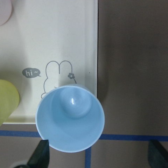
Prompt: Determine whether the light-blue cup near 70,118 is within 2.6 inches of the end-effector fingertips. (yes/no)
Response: no

